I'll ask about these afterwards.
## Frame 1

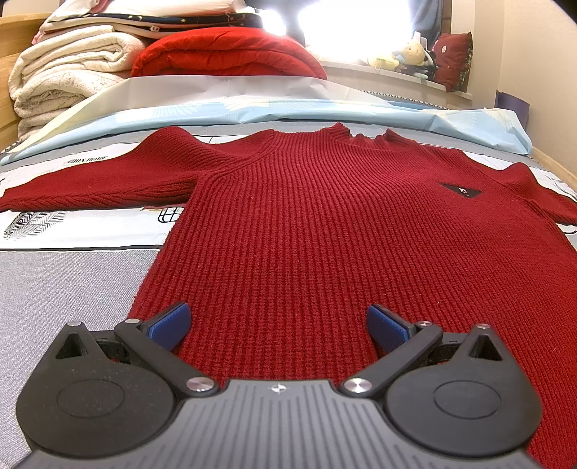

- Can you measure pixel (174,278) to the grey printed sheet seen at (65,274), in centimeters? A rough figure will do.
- 11 centimetres.
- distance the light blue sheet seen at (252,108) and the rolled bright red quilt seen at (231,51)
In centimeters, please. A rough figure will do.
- 22 centimetres.
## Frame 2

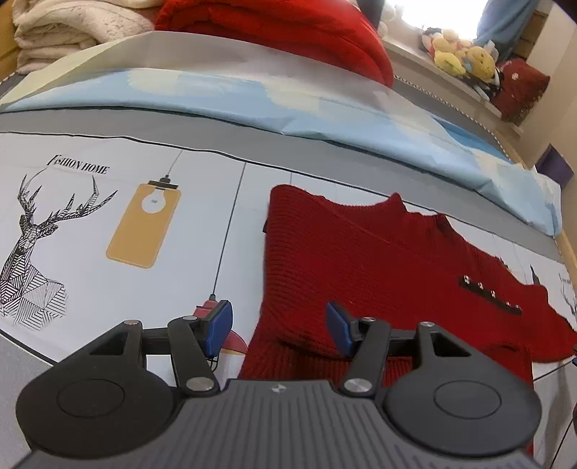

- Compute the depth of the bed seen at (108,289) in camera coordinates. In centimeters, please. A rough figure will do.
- 23 centimetres.
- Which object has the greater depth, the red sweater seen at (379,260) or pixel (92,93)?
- Pixel (92,93).
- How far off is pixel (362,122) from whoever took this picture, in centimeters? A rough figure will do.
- 51 centimetres.
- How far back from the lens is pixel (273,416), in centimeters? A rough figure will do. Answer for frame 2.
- 5 centimetres.
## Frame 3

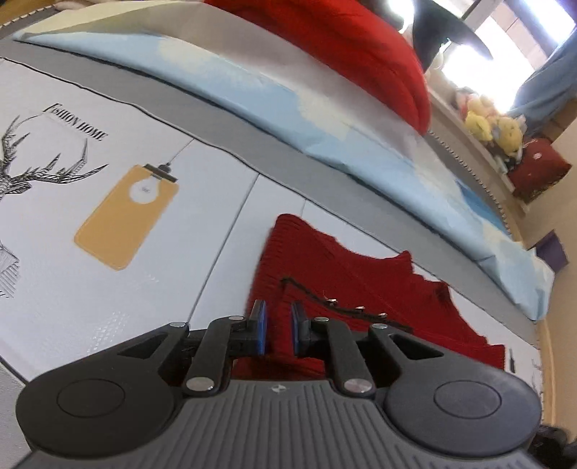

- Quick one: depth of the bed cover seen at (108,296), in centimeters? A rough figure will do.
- 19 centimetres.
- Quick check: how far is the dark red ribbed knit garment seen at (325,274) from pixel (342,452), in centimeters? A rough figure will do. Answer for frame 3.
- 23 centimetres.
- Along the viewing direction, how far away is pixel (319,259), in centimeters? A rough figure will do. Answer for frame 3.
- 28 centimetres.
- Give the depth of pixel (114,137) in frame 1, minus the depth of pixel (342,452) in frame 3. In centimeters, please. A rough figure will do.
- 46 centimetres.
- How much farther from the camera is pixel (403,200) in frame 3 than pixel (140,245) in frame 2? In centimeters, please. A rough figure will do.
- 19 centimetres.
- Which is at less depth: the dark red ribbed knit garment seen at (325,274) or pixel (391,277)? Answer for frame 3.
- The dark red ribbed knit garment seen at (325,274).
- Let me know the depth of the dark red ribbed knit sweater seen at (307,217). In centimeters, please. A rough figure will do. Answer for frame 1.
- 23 centimetres.
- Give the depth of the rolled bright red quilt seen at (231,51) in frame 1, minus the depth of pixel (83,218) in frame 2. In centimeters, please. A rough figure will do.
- 32 centimetres.
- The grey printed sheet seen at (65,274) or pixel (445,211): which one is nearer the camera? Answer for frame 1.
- The grey printed sheet seen at (65,274).
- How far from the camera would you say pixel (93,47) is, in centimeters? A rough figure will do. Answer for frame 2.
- 37 centimetres.
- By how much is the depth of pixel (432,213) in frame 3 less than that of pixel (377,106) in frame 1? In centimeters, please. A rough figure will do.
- 19 centimetres.
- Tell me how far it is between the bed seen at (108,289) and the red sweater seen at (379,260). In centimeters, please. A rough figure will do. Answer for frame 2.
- 31 centimetres.
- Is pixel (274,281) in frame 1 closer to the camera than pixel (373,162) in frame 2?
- Yes.
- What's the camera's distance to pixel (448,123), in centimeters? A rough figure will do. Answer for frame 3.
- 91 centimetres.
